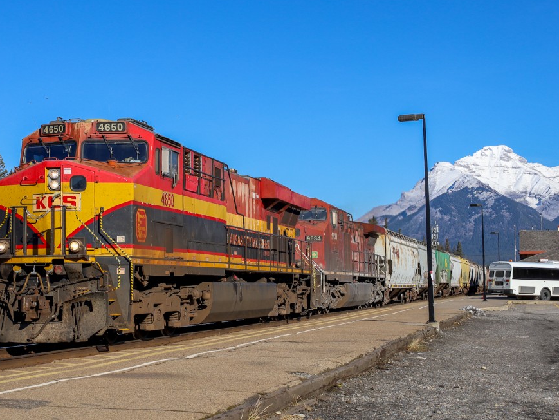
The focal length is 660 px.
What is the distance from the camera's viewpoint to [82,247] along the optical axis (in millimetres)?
11329

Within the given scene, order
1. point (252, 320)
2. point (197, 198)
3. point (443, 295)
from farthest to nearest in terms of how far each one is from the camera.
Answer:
1. point (443, 295)
2. point (252, 320)
3. point (197, 198)

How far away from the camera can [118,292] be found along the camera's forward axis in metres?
11.3

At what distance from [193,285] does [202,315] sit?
70cm

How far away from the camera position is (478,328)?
70.4 ft

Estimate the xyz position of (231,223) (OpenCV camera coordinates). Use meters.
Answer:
(-1.22, 0.34, 16.61)

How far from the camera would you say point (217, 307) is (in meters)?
14.9

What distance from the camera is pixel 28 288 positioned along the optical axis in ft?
36.3

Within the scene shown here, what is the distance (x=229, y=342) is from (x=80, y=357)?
10.4 feet

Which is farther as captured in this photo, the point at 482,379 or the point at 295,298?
the point at 295,298

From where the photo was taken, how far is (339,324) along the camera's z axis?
61.1 feet

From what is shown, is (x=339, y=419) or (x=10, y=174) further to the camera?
(x=10, y=174)

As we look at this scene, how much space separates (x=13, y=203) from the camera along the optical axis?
11.9 meters

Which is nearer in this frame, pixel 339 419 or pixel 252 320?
pixel 339 419

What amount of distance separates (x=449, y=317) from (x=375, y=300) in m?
9.04

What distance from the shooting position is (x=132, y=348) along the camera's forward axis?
12212 mm

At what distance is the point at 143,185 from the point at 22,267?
8.31 ft

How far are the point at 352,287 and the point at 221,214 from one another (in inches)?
474

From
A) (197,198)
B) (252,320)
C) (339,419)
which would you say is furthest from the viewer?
(252,320)

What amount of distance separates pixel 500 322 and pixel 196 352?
54.9 ft

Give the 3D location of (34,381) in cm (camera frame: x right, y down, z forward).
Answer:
(-309, 216, 821)

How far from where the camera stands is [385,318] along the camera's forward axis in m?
21.9

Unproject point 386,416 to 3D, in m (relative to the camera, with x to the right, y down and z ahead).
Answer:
(1.24, 2.38, 7.55)
